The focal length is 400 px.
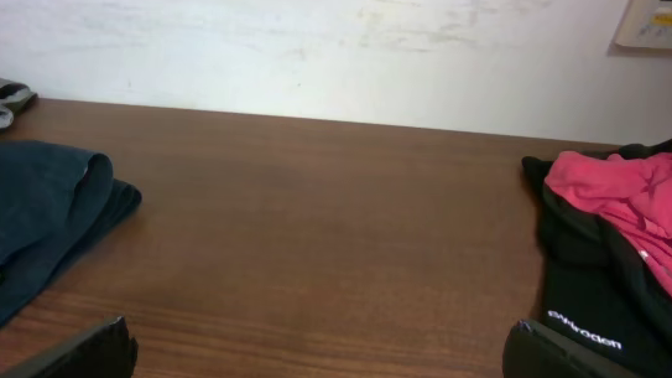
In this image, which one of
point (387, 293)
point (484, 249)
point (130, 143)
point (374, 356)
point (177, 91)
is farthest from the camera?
point (177, 91)

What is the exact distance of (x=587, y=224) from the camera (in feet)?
1.312

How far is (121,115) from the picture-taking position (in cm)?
58.9

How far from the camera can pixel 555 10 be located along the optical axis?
523mm

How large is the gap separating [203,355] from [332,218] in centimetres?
18.6

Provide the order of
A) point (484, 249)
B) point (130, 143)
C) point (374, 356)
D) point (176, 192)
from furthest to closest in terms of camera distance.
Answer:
1. point (130, 143)
2. point (176, 192)
3. point (484, 249)
4. point (374, 356)

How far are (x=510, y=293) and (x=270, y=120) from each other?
0.408 metres

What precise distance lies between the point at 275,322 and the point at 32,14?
0.584 metres

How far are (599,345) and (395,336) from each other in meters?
0.147

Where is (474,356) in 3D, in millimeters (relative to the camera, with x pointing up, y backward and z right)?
(-119, -287, 98)

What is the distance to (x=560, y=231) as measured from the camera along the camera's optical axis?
15.80 inches

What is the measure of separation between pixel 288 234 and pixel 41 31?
1.670 feet

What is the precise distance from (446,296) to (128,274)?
0.869 ft

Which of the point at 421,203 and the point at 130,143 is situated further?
the point at 130,143

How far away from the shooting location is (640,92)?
0.572 m

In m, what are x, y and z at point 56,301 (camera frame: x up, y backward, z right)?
(-0.087, -0.297, -0.216)

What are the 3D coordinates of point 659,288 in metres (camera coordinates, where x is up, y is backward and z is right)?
(-0.080, -0.331, 0.259)

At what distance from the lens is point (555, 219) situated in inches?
16.53

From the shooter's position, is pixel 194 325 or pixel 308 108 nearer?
pixel 194 325

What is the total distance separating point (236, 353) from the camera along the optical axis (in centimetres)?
27.3

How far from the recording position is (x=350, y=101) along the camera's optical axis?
0.605m

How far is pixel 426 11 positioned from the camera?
0.533m

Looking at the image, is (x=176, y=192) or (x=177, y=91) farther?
(x=177, y=91)
